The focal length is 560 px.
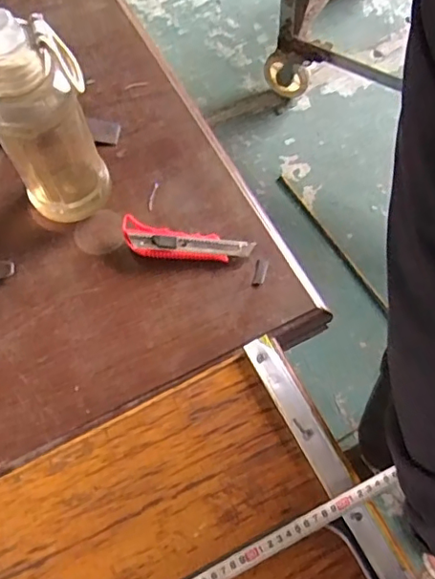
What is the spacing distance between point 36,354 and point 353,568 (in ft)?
1.306

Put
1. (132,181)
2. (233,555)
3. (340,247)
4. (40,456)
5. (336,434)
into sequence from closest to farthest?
(233,555)
(40,456)
(132,181)
(336,434)
(340,247)

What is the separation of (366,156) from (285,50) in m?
0.372

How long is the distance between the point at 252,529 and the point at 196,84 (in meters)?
1.547

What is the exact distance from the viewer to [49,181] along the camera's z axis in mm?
634

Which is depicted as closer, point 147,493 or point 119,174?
point 147,493

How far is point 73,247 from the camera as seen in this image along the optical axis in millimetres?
682

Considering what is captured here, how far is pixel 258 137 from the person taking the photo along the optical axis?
5.629ft

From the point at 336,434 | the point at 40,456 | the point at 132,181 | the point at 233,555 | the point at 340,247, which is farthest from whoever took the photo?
the point at 340,247

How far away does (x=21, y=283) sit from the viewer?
0.666 meters

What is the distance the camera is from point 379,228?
5.144 feet

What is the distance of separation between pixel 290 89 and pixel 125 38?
1.012 m

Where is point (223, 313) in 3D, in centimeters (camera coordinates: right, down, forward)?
(0.7, 2.8, 63.6)

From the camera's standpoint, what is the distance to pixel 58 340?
0.630 meters

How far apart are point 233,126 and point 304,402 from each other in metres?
1.305

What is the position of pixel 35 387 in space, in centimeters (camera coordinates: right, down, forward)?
(-19.8, 10.7, 60.6)

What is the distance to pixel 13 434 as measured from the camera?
22.88 inches

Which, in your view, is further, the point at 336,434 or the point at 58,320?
the point at 336,434

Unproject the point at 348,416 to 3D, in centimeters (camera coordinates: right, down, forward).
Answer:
(31.4, 30.4, 131.7)

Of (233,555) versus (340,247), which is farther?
(340,247)

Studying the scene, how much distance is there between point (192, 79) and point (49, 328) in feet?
4.496

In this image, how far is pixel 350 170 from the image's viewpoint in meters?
1.641

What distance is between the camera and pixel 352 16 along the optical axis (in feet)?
6.350
